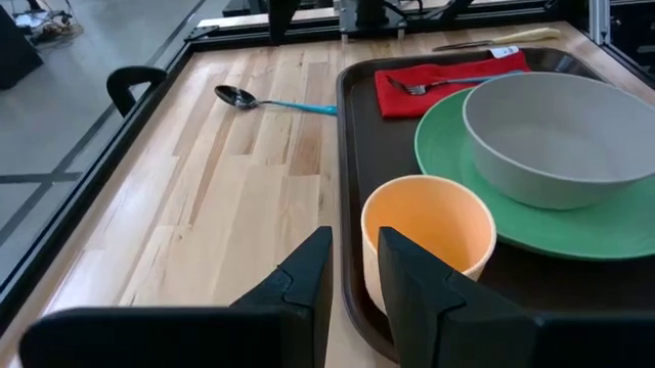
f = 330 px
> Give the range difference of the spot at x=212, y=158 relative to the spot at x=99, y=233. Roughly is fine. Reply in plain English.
73 mm behind.
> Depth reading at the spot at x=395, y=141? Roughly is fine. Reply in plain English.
Close to 423 mm.
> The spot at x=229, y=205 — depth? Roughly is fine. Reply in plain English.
Looks like 377 mm.
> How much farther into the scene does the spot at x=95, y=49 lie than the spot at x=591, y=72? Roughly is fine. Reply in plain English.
The spot at x=95, y=49 sits 2779 mm further back.
